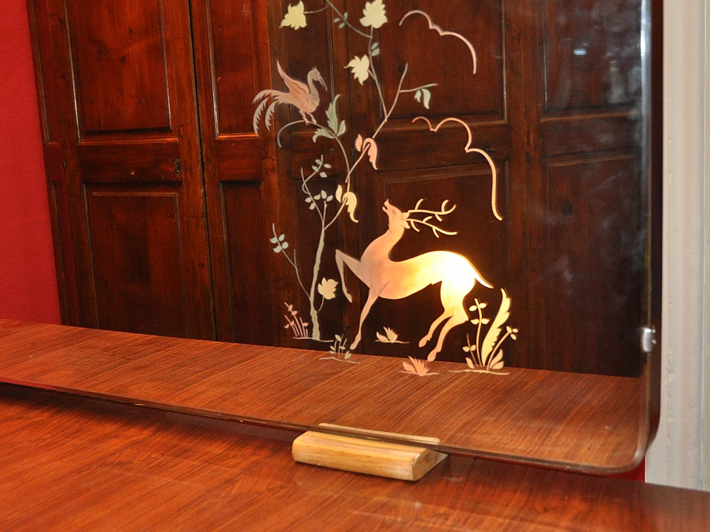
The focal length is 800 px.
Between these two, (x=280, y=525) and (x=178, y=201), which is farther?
(x=178, y=201)

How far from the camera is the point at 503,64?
2.39 ft

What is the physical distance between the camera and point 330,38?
32.0 inches

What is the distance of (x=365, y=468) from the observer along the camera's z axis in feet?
2.50

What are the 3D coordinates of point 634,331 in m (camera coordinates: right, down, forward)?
(0.23, 0.05, 0.65)

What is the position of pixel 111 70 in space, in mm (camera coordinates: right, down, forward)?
(-350, -281, 1161)

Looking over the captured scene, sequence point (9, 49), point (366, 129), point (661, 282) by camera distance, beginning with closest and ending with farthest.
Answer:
point (661, 282) < point (366, 129) < point (9, 49)

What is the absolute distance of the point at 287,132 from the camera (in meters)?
0.88

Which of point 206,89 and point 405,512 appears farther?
point 206,89

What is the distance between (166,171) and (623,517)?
2.59 feet

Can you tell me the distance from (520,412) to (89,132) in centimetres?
83

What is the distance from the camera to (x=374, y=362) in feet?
2.79

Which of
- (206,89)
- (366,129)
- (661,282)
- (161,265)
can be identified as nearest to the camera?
(661,282)

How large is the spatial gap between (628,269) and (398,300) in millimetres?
244

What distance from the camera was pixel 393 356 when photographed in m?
0.84

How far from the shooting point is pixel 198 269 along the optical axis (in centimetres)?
114

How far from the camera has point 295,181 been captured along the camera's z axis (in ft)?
2.91

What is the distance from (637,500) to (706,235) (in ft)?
1.16

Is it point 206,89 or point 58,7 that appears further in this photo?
point 58,7

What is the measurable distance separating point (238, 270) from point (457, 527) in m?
0.50

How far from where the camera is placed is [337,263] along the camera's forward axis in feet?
2.83

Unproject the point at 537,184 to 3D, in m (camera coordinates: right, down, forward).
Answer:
(0.17, -0.07, 0.72)

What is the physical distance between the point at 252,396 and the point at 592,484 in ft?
1.22
